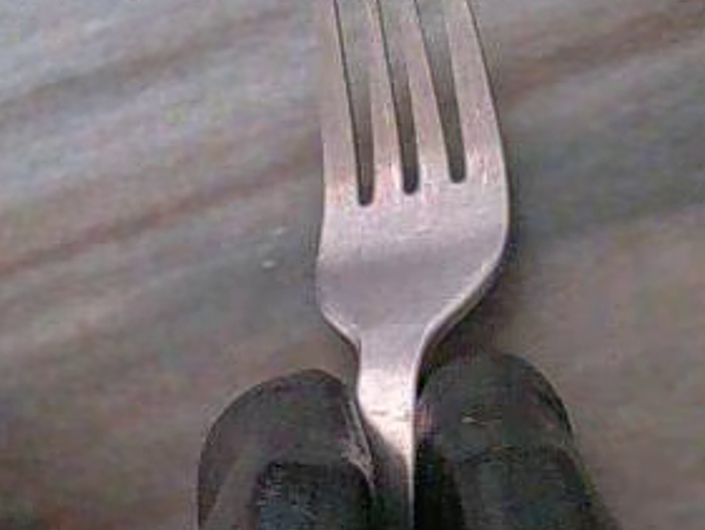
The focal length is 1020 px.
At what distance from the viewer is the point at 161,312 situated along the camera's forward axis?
13.2cm

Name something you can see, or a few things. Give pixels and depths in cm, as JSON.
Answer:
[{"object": "fork", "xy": [407, 199], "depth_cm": 12.5}]

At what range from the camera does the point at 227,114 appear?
0.152m

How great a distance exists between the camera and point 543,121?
12.7cm

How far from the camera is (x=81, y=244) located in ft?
0.484

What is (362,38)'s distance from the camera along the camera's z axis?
14.8 cm

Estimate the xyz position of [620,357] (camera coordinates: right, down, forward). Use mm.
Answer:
(28, 10, 106)

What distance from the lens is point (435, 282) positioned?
116mm

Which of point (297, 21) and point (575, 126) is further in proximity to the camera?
point (297, 21)

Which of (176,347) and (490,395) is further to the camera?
(176,347)

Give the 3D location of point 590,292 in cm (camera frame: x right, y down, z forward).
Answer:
(2.6, 0.3, 11.1)

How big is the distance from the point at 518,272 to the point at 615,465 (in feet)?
0.087

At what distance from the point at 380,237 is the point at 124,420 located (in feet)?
0.129

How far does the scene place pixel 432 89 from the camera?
13.7 centimetres

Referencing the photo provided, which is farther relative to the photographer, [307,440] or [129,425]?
[129,425]

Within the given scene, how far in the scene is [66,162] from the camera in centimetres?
16.1

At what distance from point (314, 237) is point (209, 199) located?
0.066 ft

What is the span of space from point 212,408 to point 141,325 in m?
0.019
